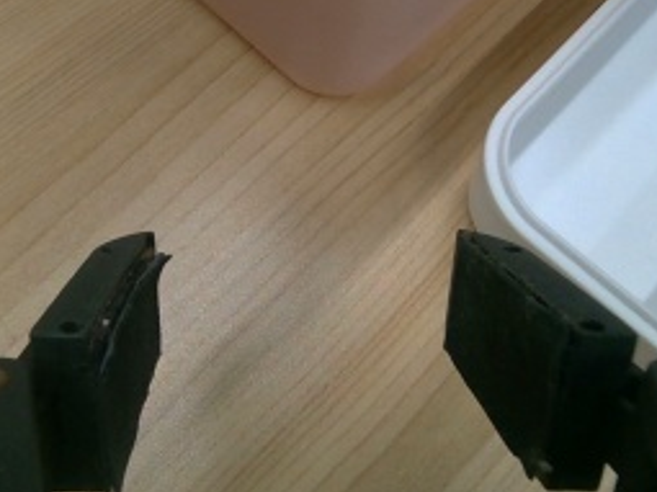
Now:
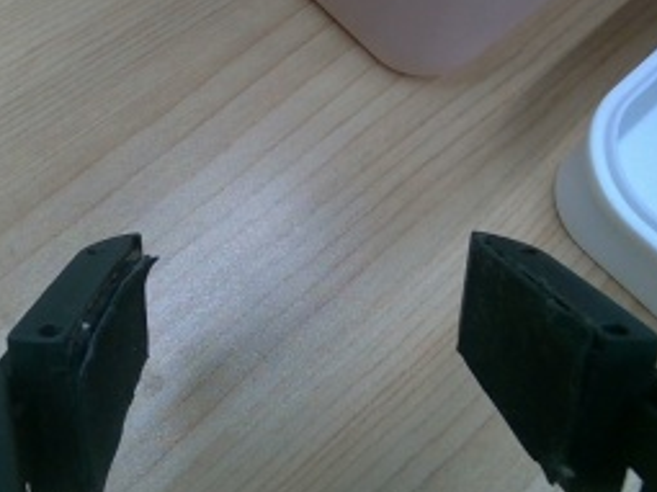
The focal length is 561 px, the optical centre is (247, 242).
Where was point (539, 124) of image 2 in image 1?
[453, 134]
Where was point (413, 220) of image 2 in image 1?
[333, 236]
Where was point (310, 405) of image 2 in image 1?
[240, 422]
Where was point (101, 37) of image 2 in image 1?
[30, 79]
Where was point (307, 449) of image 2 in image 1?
[239, 463]
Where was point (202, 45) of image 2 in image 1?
[126, 80]
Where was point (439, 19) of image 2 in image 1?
[340, 45]
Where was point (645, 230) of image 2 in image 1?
[536, 239]
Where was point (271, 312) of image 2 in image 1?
[201, 336]
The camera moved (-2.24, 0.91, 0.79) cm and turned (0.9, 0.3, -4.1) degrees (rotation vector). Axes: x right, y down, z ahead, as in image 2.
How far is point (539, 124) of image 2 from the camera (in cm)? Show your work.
Same point in image 1: (453, 134)
Lens distortion: small
Without the rotation = (453, 134) rotated by (-0.9, -0.3, 4.1) degrees = (456, 158)
Parallax in x = 456 - 539 = -83 px
Pixels from centre = 456 - 247 = 209 px
Depth = (focal length * move right - pixels from centre * move ahead) / parallax = (561 * (-2.24) - 209 * 0.79) / (-83) = (-1256.64 - 165.11) / (-83) = -1421.75 / (-83) = 17.1 cm
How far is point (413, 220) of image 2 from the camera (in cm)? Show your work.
Same point in image 1: (333, 236)
Lens distortion: small
Without the rotation = (333, 236) rotated by (-0.9, -0.3, 4.1) degrees = (330, 251)
Parallax in x = 330 - 413 = -83 px
Pixels from centre = 330 - 247 = 83 px
Depth = (focal length * move right - pixels from centre * move ahead) / parallax = (561 * (-2.24) - 83 * 0.79) / (-83) = (-1256.64 - 65.57) / (-83) = -1322.21 / (-83) = 15.9 cm
